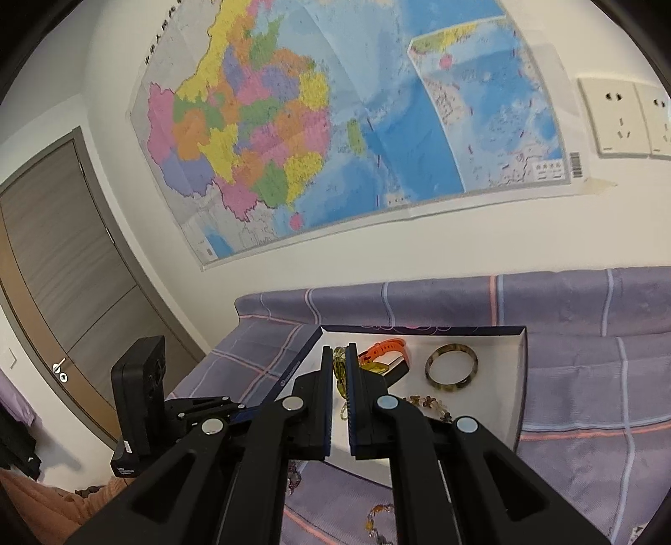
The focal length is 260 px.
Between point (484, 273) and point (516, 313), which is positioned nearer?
point (516, 313)

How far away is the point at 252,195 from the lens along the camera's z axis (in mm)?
438

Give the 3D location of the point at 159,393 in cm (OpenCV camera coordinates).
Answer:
(-14.2, 8.3, 15.9)

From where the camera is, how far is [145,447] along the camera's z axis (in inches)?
4.75

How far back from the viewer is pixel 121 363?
0.120 meters

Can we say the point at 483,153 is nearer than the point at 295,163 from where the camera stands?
Yes

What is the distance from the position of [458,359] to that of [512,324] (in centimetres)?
9.8

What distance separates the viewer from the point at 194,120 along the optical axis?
0.382 m

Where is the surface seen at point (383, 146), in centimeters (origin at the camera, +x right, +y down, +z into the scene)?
(5.5, -17.2, 26.9)

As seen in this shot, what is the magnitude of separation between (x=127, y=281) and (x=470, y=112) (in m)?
1.591

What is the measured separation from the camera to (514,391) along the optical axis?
0.639ft

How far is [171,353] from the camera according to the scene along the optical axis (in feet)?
4.143

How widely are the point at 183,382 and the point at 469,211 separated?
635mm

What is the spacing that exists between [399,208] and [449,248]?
0.274 feet

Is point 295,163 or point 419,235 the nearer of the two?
point 419,235

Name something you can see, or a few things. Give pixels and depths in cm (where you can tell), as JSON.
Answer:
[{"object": "door", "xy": [63, 272]}, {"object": "yellow beads", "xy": [339, 373]}, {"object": "map", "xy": [336, 125], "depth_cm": 27.9}]

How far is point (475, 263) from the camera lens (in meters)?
0.300

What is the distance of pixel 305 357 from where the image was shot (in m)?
0.375
